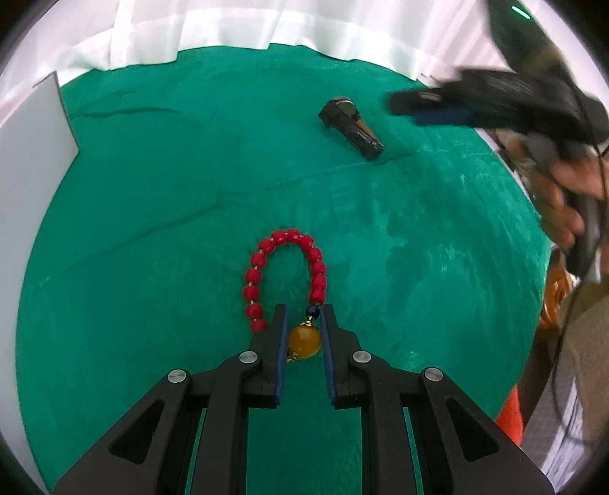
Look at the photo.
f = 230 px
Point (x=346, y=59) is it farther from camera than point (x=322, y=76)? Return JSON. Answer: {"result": true}
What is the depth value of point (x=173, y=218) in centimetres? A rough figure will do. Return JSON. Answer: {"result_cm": 14}
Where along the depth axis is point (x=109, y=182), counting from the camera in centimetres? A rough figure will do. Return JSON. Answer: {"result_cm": 14}
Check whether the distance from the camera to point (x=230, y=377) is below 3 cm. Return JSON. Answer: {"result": false}
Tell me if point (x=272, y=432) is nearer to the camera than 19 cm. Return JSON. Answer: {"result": true}
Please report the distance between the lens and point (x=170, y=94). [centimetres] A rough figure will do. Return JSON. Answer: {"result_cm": 20}
